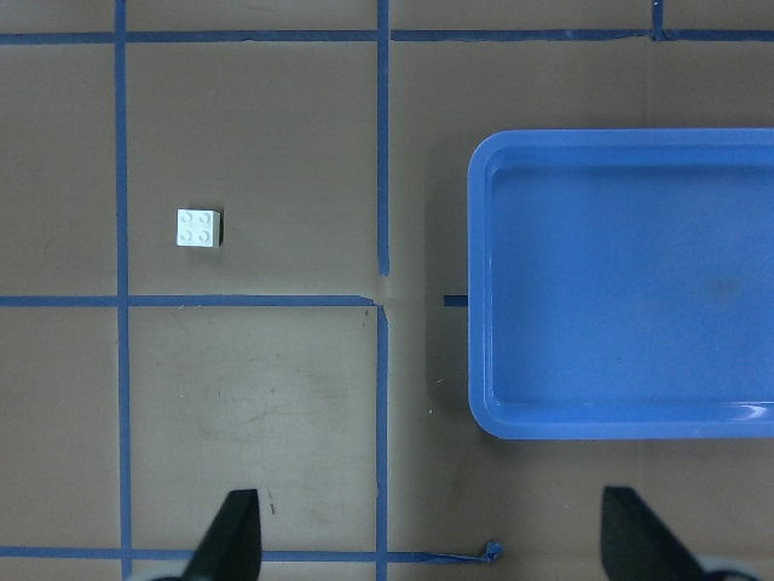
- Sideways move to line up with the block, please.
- Just about 18.8 cm to the left.
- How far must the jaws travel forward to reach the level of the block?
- Close to 35.4 cm.
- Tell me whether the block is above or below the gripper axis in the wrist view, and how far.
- Approximately 7.7 cm up.
